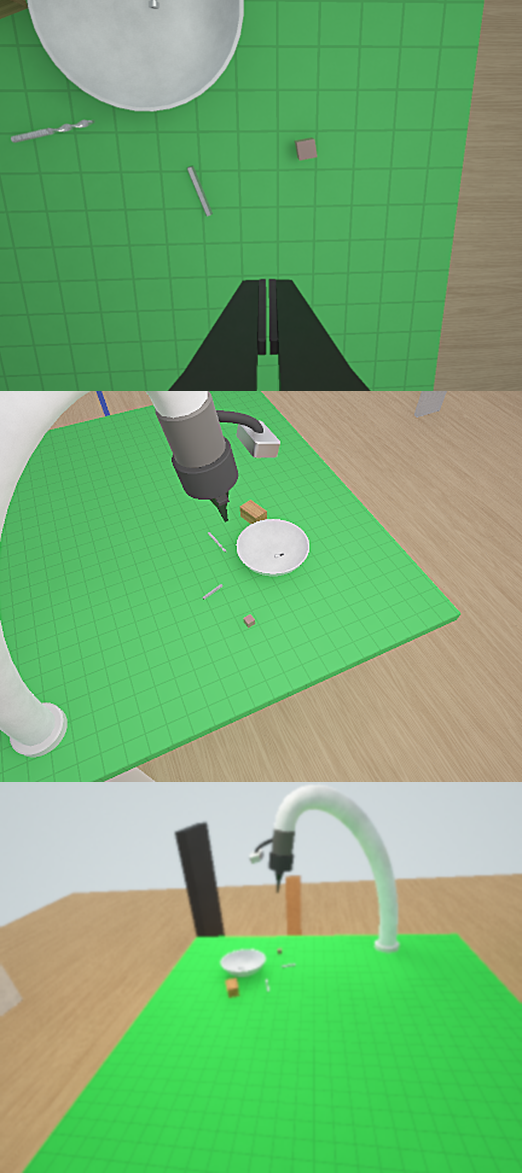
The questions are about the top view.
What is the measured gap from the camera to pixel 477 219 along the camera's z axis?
139.1cm

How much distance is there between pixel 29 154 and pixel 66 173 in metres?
0.038

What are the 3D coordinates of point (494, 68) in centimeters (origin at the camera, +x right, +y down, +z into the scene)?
(79.9, -43.4, 125.5)

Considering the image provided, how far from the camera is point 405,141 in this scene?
0.378 metres

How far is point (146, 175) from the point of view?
383 millimetres

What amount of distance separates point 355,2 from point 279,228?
0.756 ft

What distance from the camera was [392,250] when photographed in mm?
408

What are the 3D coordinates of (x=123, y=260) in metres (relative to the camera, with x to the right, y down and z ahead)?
(-0.147, 0.069, 0.406)

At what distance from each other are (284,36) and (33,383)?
475 mm

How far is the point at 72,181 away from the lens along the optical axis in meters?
0.384

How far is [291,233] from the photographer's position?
0.401 m

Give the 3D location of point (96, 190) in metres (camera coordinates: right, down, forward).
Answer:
(-0.166, -0.004, 0.386)

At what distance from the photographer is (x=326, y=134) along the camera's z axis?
1.232 feet

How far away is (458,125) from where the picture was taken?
375mm

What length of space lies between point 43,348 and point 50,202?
17.5 cm

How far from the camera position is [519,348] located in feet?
5.048

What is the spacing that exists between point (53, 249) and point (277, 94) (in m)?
0.282
